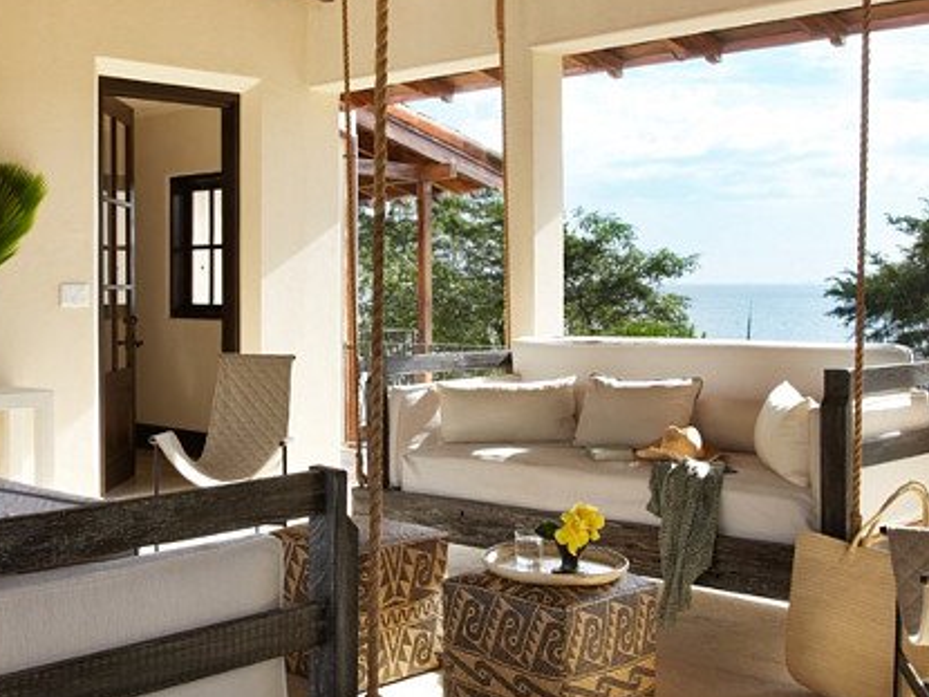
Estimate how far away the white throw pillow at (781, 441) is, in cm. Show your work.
Edge pixels: (789, 381), (780, 477)
Real span ≈ 31.8 cm
Apparent span = √((789 - 780)² + (477 - 381)²) = 96 px
Focal length ≈ 1210 px
Distance from the camera = focal length · real span / apparent span = 1210 · 31.8 / 96 = 400.8 cm
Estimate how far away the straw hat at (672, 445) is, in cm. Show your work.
Edge pixels: (634, 454), (717, 452)
Real span ≈ 30.3 cm
Apparent span = √((717 - 634)² + (454 - 452)²) = 83 px
Distance from the camera = focal length · real span / apparent span = 1210 · 30.3 / 83 = 441.7 cm
